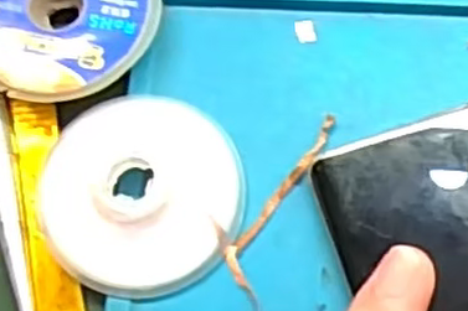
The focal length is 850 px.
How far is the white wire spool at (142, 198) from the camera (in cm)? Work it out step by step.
Edge pixels: (39, 198), (244, 198)
Actual size: about 4.4 cm
Apparent size = 244 - 39 = 205 px
Depth = focal length * actual size / apparent size = 850 * 4.4 / 205 = 18.2 cm
